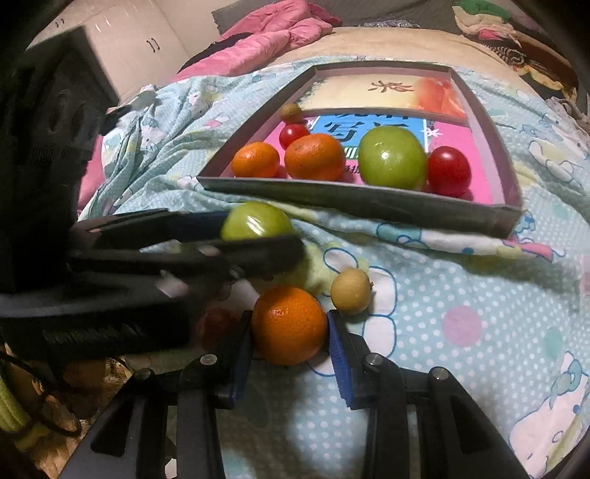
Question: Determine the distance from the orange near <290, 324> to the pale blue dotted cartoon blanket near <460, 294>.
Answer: around 8.7 cm

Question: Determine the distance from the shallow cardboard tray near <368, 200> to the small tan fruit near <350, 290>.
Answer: around 4.6 cm

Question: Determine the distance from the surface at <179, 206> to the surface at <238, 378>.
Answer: around 15.4 cm

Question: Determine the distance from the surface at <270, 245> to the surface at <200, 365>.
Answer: around 5.5 cm

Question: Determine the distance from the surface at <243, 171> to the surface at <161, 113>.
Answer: around 36.3 cm

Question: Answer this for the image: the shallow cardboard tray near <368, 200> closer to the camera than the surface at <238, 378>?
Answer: no

